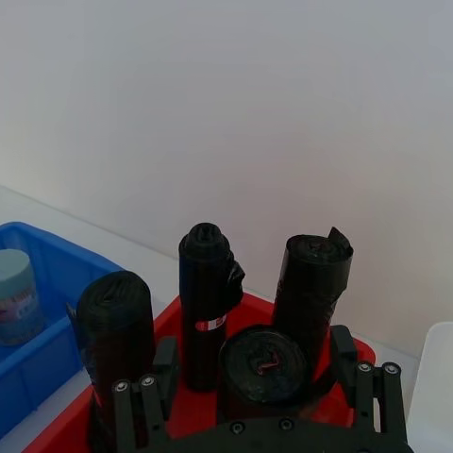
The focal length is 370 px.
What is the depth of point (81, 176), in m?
0.52
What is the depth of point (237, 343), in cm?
18.6
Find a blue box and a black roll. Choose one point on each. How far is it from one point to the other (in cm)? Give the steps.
Blue box: at (22, 375), depth ≈ 27.6 cm
Black roll: at (313, 280), depth ≈ 25.2 cm
Gap in the image plane ≈ 22.6 cm
Depth gap = 27.6 - 25.2 = 2.4 cm
Straight-line distance = sqrt(gap in the image plane^2 + depth gap^2) = sqrt(22.6^2 + 2.4^2) = 22.7 cm
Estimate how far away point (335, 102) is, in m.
0.32
